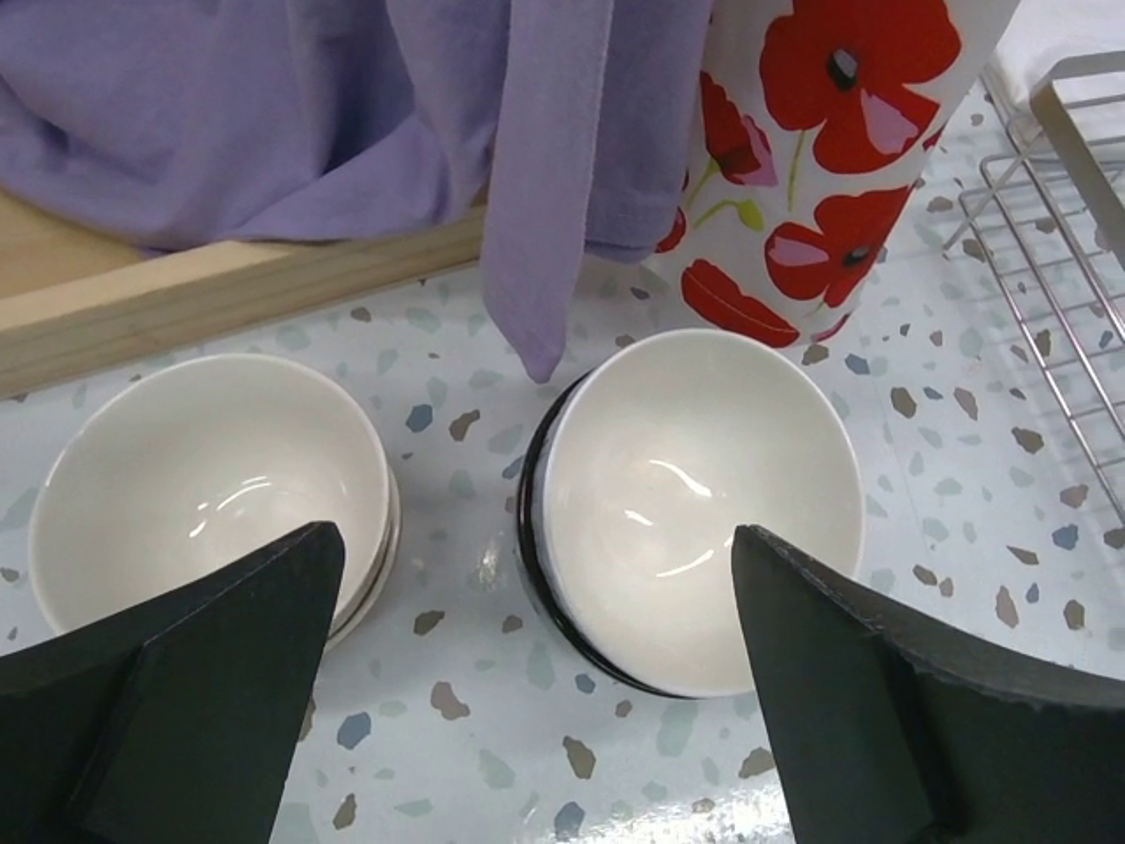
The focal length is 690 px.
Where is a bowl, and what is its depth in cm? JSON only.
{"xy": [224, 452], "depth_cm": 27.3}
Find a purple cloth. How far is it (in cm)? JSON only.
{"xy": [169, 123], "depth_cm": 31.9}
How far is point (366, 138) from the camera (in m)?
0.300
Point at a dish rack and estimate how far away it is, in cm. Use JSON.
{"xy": [1045, 218], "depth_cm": 44.9}
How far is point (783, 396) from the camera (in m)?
0.245
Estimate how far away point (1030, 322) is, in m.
0.419
